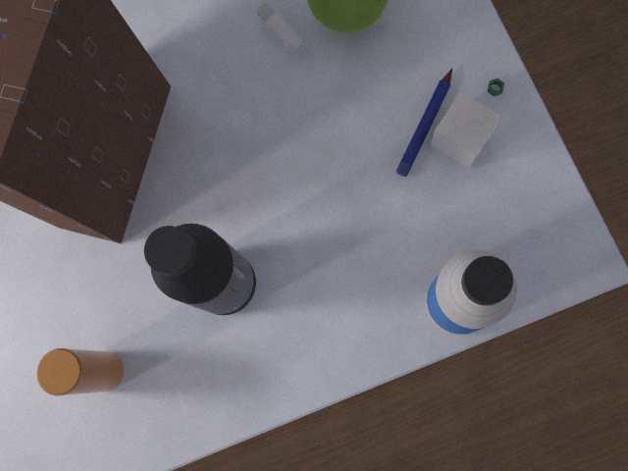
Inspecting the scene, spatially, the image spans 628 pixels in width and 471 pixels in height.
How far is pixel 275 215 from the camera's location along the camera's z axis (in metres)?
0.593

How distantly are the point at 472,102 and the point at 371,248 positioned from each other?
0.483 ft

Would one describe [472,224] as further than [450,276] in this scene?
Yes

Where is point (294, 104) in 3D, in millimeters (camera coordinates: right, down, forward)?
(-17, -118, 612)

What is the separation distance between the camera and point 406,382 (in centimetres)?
147.2

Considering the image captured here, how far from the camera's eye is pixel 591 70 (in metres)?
1.575

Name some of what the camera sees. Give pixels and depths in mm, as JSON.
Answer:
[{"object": "block", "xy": [464, 130], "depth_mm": 554}, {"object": "pen", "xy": [424, 126], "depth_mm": 587}, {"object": "bottle", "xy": [471, 292], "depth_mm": 420}, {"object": "cylinder", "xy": [78, 372], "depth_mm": 491}]

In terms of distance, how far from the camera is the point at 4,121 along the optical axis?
1.318ft

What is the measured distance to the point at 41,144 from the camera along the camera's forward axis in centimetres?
43.6

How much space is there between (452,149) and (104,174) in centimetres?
28.5

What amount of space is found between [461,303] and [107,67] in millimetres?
304

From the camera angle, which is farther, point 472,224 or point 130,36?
point 472,224

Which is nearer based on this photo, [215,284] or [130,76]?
[215,284]

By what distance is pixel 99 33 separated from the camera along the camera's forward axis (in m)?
0.474

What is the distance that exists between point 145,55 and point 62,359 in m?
0.250

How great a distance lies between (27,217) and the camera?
0.611m

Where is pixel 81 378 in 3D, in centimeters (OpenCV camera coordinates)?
(-16.9, 10.4, 49.3)

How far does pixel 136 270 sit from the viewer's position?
0.593m
